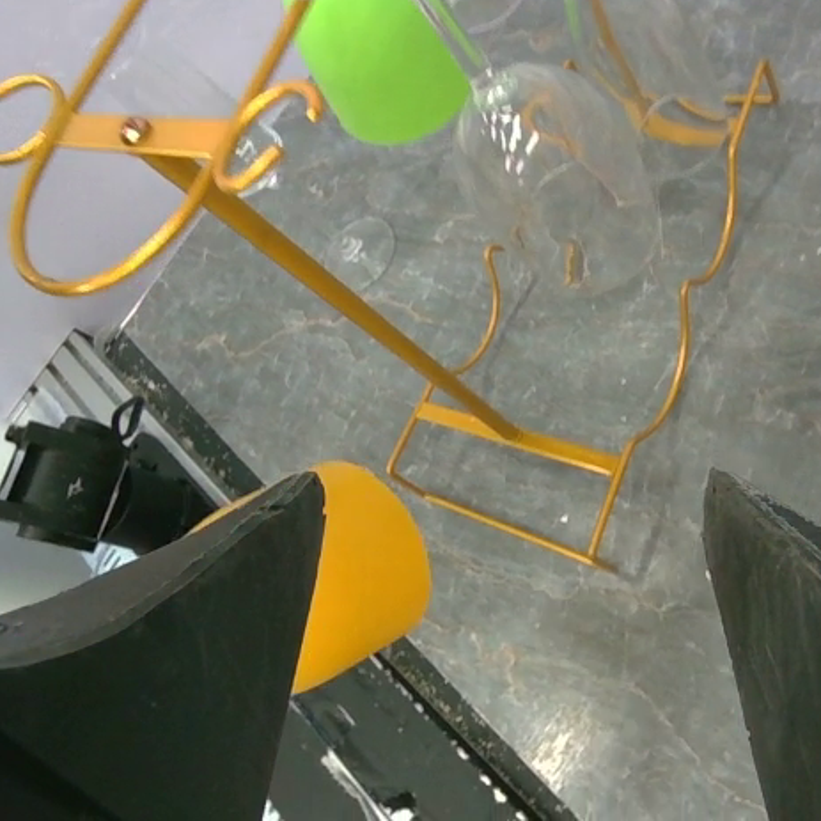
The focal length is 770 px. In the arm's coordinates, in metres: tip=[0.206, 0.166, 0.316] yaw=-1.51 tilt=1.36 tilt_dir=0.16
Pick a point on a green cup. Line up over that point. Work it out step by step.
Green cup: at (387, 75)
Where the gripper would land: (777, 661)
Offset right in the picture ~ -0.111 m
Offset up in the picture ~ 0.253 m
Picture right, in the arm's axes = (cos(yaw), sin(yaw)) = (cos(-1.51), sin(-1.51)) = (0.061, -0.998)
Picture up, in the arm's axes = (-sin(yaw), cos(yaw)) = (0.998, 0.061)
Move = offset right * picture right + offset up * picture up = -0.111 * (0.061, -0.998) + 0.253 * (0.998, 0.061) = (0.246, 0.126) m
Goal = tip + move = (0.206, 0.166) + (0.246, 0.126) = (0.452, 0.292) m
Length of the move = sqrt(0.246**2 + 0.126**2) = 0.276 m
Already lined up (within 0.02 m)? 0.276 >= 0.02, so no
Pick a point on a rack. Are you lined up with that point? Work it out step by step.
Rack: at (185, 146)
Where the gripper would land: (777, 661)
Offset right in the picture ~ -0.089 m
Offset up in the picture ~ 0.105 m
Picture right, in the arm's axes = (cos(yaw), sin(yaw)) = (cos(-1.51), sin(-1.51)) = (0.061, -0.998)
Picture up, in the arm's axes = (-sin(yaw), cos(yaw)) = (0.998, 0.061)
Move = offset right * picture right + offset up * picture up = -0.089 * (0.061, -0.998) + 0.105 * (0.998, 0.061) = (0.099, 0.095) m
Goal = tip + move = (0.206, 0.166) + (0.099, 0.095) = (0.305, 0.261) m
Length of the move = sqrt(0.099**2 + 0.095**2) = 0.137 m
Lined up (within 0.02 m)? 0.137 >= 0.02, so no
